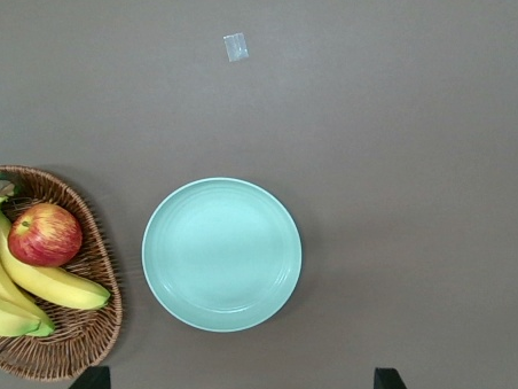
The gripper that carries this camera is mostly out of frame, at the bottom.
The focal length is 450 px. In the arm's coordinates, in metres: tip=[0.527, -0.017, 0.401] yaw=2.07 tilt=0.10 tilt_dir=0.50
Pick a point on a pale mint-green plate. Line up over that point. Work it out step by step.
Pale mint-green plate: pixel (220, 239)
Spot straight below the gripper: (263, 200)
Error right in the picture ≈ -0.056 m
Error up in the picture ≈ -0.052 m
Picture right, in the arm's axes = (cos(yaw), sin(yaw)) = (cos(2.07), sin(2.07)) = (-0.479, 0.878)
Picture up, in the arm's axes = (-sin(yaw), cos(yaw)) = (-0.878, -0.479)
Move = error right × picture right + error up × picture up = -0.056 × (-0.479, 0.878) + (-0.052) × (-0.878, -0.479) = (0.072, -0.024) m
New position = tip + move = (0.527, -0.017) + (0.072, -0.024) = (0.599, -0.041) m
Length of the move = √(0.072² + (-0.024)²) = 0.076 m
Lined up before the move (within 0.02 m)? 0.076 ≥ 0.02, so no
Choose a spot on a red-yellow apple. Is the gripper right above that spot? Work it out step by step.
Red-yellow apple: pixel (45, 238)
Spot straight below the gripper: (263, 200)
Error right in the picture ≈ -0.244 m
Error up in the picture ≈ -0.029 m
Picture right, in the arm's axes = (cos(yaw), sin(yaw)) = (cos(2.07), sin(2.07)) = (-0.479, 0.878)
Picture up, in the arm's axes = (-sin(yaw), cos(yaw)) = (-0.878, -0.479)
Move = error right × picture right + error up × picture up = -0.244 × (-0.479, 0.878) + (-0.029) × (-0.878, -0.479) = (0.142, -0.200) m
New position = tip + move = (0.527, -0.017) + (0.142, -0.200) = (0.669, -0.217) m
Length of the move = √(0.142² + (-0.200)²) = 0.245 m
Lined up (within 0.02 m)? 0.245 ≥ 0.02, so no
